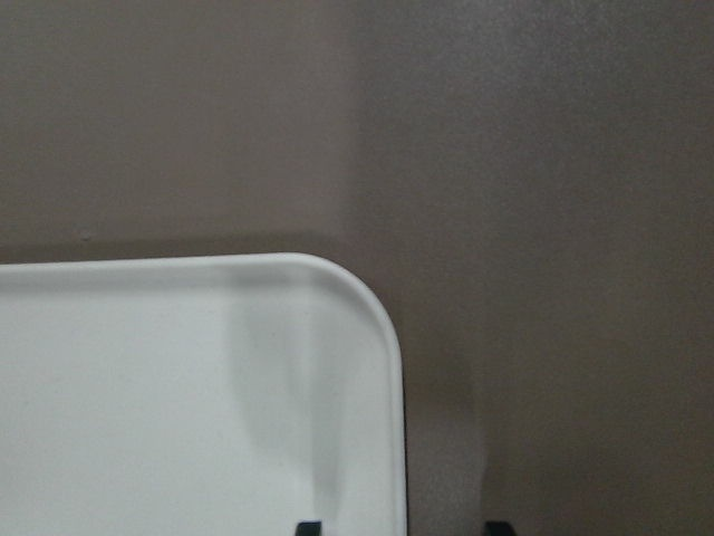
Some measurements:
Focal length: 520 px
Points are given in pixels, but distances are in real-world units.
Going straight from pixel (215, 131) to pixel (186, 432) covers 4.2 in.
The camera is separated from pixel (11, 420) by 7.9 in.
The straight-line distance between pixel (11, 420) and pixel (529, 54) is 8.9 in.
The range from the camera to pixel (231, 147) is 7.1 in.
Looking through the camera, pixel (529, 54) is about 6.0 in away.
